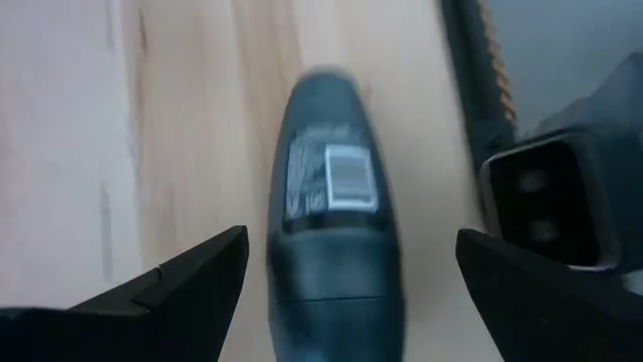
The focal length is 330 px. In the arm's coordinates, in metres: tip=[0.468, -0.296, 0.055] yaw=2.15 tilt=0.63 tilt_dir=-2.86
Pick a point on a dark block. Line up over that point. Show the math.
Dark block: at (553, 201)
Where the gripper would land: (354, 241)
Error right in the picture ≈ 0.065 m
Error up in the picture ≈ 0.012 m
Picture right, in the arm's axes = (cos(yaw), sin(yaw)) = (cos(2.15), sin(2.15)) = (-0.547, 0.837)
Picture up, in the arm's axes = (-sin(yaw), cos(yaw)) = (-0.837, -0.547)
Move = error right × picture right + error up × picture up = 0.065 × (-0.547, 0.837) + 0.012 × (-0.837, -0.547) = (-0.046, 0.048) m
Goal = tip + move = (0.468, -0.296) + (-0.046, 0.048) = (0.422, -0.248) m
Distance to move = √((-0.046)² + 0.048²) = 0.066 m
Lined up before the move (within 0.02 m)? 0.066 ≥ 0.02, so no
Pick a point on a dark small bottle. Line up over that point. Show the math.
Dark small bottle: at (332, 210)
Where the gripper would land: (354, 241)
Error right in the picture ≈ -0.013 m
Error up in the picture ≈ 0.005 m
Picture right, in the arm's axes = (cos(yaw), sin(yaw)) = (cos(2.15), sin(2.15)) = (-0.547, 0.837)
Picture up, in the arm's axes = (-sin(yaw), cos(yaw)) = (-0.837, -0.547)
Move = error right × picture right + error up × picture up = -0.013 × (-0.547, 0.837) + 0.005 × (-0.837, -0.547) = (0.003, -0.014) m
Goal = tip + move = (0.468, -0.296) + (0.003, -0.014) = (0.471, -0.310) m
Distance to move = √(0.003² + (-0.014)²) = 0.014 m
Lined up before the move (within 0.02 m)? 0.014 < 0.02, so yes
